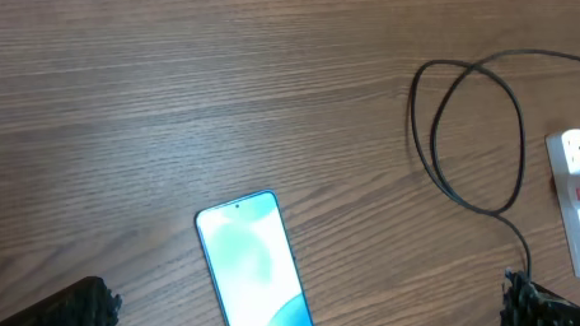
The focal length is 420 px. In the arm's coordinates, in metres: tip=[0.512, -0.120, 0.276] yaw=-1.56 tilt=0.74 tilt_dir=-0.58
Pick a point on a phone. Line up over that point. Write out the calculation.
Phone: pixel (257, 285)
Spot straight below the gripper: (154, 232)
Error right in the picture ≈ 0.088 m
Error up in the picture ≈ -0.048 m
Picture right, in the arm's axes = (cos(yaw), sin(yaw)) = (cos(-1.56), sin(-1.56)) = (0.011, -1.000)
Picture up, in the arm's axes = (-sin(yaw), cos(yaw)) = (1.000, 0.011)
Move = error right × picture right + error up × picture up = 0.088 × (0.011, -1.000) + (-0.048) × (1.000, 0.011) = (-0.047, -0.089) m
New position = tip + move = (0.512, -0.120) + (-0.047, -0.089) = (0.465, -0.209) m
Length of the move = √((-0.047)² + (-0.089)²) = 0.101 m
Lined up before the move (within 0.02 m)? 0.101 ≥ 0.02, so no
